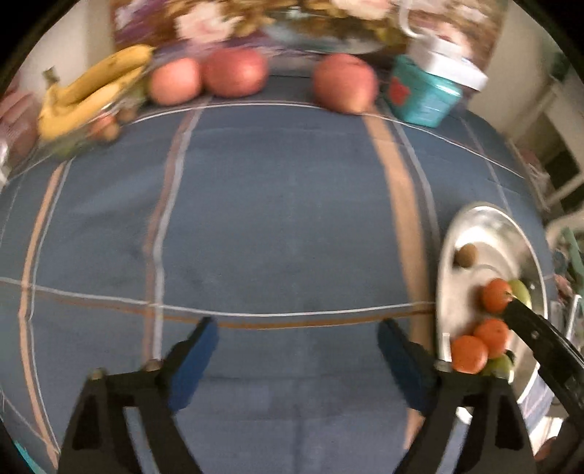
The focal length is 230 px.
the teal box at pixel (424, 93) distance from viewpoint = 7.0 inches
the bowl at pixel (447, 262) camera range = 5.3 inches
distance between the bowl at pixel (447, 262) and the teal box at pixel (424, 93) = 8.0 inches
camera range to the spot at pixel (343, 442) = 4.6 inches
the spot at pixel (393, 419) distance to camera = 4.9 inches
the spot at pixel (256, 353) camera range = 5.3 inches
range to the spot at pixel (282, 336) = 5.5 inches
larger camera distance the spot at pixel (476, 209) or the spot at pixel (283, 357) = the spot at pixel (476, 209)
